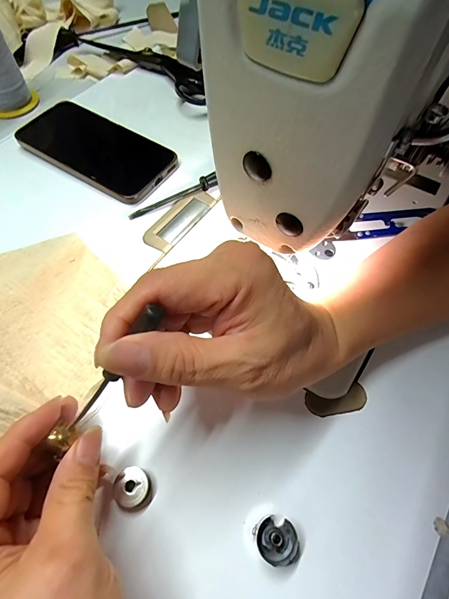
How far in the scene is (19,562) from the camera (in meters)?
0.132

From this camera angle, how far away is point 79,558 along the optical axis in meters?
0.133

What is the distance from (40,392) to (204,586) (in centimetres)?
15.2

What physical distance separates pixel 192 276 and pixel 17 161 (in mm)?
305

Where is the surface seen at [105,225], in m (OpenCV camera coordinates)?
(-0.107, -0.067, 0.301)

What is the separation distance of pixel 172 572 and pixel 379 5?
0.836ft

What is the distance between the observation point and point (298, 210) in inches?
6.49

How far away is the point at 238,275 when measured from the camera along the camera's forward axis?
148 mm

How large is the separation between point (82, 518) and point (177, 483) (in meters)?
0.066

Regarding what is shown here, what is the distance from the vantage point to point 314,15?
0.330ft

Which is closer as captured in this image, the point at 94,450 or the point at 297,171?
the point at 297,171

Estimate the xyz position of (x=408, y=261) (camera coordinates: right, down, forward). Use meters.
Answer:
(0.118, -0.024, 0.215)

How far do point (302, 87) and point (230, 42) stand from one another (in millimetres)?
32

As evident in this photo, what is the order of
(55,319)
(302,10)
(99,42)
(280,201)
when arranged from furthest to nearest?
(99,42)
(55,319)
(280,201)
(302,10)

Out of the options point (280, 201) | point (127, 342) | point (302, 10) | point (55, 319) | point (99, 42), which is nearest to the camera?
point (302, 10)

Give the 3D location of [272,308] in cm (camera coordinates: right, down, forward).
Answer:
(2.2, 0.4, 15.5)

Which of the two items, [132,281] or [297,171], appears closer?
[297,171]

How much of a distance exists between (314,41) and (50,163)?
0.307 metres

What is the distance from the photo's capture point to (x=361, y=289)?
0.668 ft

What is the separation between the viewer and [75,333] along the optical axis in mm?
250

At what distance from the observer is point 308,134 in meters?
0.131

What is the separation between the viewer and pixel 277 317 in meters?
0.156
